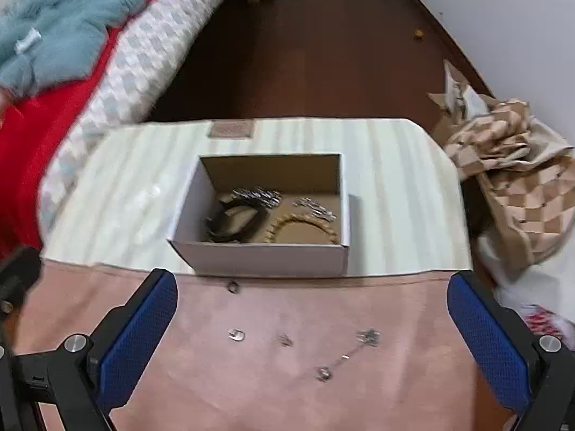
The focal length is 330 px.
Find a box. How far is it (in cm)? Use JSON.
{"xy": [303, 250], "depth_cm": 31.0}
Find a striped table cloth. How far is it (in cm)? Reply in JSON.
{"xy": [408, 224], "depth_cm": 39.3}
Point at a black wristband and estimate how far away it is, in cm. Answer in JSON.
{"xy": [216, 221], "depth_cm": 38.5}
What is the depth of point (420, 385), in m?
0.27
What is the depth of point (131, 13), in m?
0.82
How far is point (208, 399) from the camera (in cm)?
26.9
